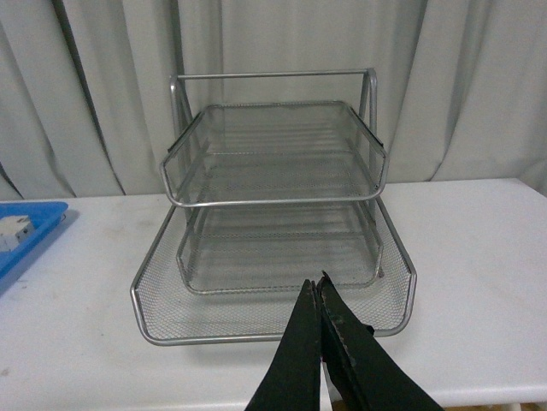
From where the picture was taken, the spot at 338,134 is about 67.1 cm away.
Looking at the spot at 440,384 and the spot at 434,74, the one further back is the spot at 434,74.
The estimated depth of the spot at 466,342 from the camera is 39.4 cm.
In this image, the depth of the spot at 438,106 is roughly 64.0 cm.
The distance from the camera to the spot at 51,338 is 41.8 cm.
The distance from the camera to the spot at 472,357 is 37.7 cm.
